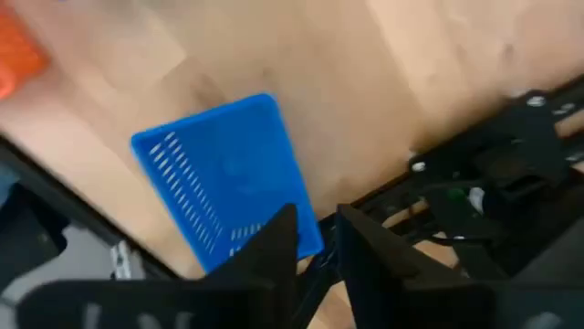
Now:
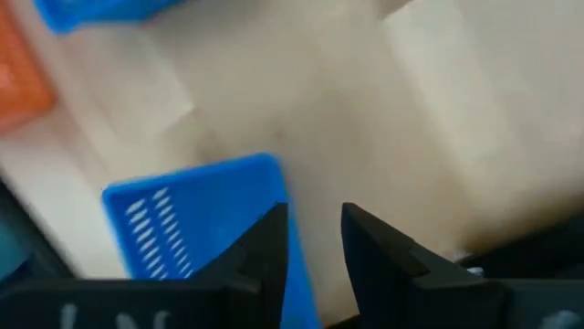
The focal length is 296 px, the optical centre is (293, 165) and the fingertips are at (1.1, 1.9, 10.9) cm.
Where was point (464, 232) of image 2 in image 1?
[415, 136]
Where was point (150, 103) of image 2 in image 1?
[143, 56]
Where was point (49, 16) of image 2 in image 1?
out of view
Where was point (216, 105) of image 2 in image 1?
[208, 54]
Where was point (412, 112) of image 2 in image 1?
[375, 45]
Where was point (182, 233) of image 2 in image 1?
[194, 166]
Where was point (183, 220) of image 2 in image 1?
[193, 157]
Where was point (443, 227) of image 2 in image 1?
[400, 134]
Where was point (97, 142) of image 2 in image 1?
[95, 94]
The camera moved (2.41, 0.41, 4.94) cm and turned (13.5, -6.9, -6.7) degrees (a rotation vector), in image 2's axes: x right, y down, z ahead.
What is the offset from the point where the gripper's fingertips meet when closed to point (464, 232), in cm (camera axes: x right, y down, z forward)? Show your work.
Same point in image 1: (415, 136)
Lens distortion: small
With the camera's turn undone = (415, 136) rotated by (-13.5, 6.9, 6.7) degrees = (459, 224)
Parallax in y = 224 − 232 = -8 px, too small to triangulate
Estimated depth ≈ 21.2 cm
Right of the camera = (x − centre x) × depth ÷ focal length = (464 − 293) × 21.2 ÷ 296 = 12.2 cm
Down from the camera = (y − centre y) × depth ÷ focal length = (232 − 165) × 21.2 ÷ 296 = 4.8 cm
Offset = (right, down, depth) − fingertips = (12.2, 4.8, 21.2) − (1.1, 1.9, 10.9) = (11.1, 2.9, 10.3) cm
Between the fingers? no
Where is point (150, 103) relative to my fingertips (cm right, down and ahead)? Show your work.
Same point in image 1: (143, 56)
Lens distortion: small
With the camera's turn undone = (143, 56) rotated by (-13.5, 6.9, 6.7) degrees = (201, 121)
Parallax in x = 201 − 150 = 51 px
Pixels from centre = 201 − 293 = -92 px
Depth = (focal length × move right − pixels from centre × move ahead) ÷ parallax = (296 × 2.41 − (-92) × 4.94) ÷ 51 = (713.36 − (-454.48)) ÷ 51 = 1167.84 ÷ 51 = 22.9 cm
Right of the camera = (x − centre x) × depth ÷ focal length = (150 − 293) × 22.9 ÷ 296 = -11.1 cm
Down from the camera = (y − centre y) × depth ÷ focal length = (103 − 165) × 22.9 ÷ 296 = -4.8 cm
Offset = (right, down, depth) − fingertips = (-11.1, -4.8, 22.9) − (1.1, 1.9, 10.9) = (-12.2, -6.7, 12.0) cm
Between the fingers? no
